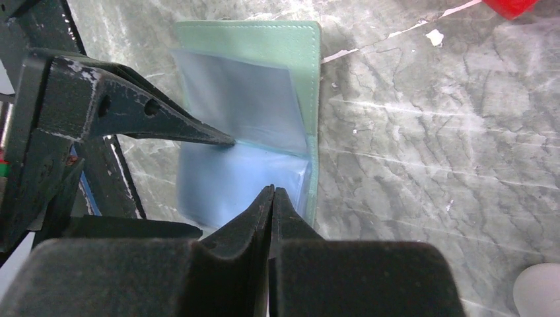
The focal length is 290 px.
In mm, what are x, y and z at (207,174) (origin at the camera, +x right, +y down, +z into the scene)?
(-57, 13, 209)

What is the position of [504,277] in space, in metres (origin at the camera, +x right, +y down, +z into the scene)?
(0.116, 0.063, 0.149)

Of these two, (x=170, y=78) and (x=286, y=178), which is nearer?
(x=286, y=178)

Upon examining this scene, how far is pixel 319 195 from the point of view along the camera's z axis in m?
0.183

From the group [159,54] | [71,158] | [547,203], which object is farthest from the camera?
[159,54]

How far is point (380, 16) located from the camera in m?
0.145

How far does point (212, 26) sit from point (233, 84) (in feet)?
0.133

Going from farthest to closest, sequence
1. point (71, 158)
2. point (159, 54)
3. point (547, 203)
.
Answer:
1. point (159, 54)
2. point (71, 158)
3. point (547, 203)

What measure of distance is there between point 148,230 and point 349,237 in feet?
0.418

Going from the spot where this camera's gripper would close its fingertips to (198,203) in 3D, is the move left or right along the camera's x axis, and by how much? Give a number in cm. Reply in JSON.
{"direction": "left", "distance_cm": 6.0}

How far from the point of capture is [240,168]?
0.646ft

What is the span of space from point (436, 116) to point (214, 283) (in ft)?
0.463

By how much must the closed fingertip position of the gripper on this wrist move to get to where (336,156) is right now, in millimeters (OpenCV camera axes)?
(37, -19, 24)

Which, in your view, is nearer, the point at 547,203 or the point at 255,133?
the point at 547,203

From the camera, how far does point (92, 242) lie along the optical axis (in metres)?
0.033

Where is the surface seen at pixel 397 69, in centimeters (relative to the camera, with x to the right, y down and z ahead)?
(5.8, -4.5, 14.8)

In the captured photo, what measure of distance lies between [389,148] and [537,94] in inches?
2.66

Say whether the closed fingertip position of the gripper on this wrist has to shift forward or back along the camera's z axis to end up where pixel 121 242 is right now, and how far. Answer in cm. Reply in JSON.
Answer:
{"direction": "back", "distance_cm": 11.6}

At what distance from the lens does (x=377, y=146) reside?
161 mm

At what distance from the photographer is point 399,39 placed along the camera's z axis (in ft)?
0.473

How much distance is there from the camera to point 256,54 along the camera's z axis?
0.176 metres

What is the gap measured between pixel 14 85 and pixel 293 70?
0.315m

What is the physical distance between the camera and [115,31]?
0.738 ft

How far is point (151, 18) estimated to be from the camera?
207 millimetres

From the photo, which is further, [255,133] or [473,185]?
[255,133]

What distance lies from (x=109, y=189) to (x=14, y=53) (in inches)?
6.60

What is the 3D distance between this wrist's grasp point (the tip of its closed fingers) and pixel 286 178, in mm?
34
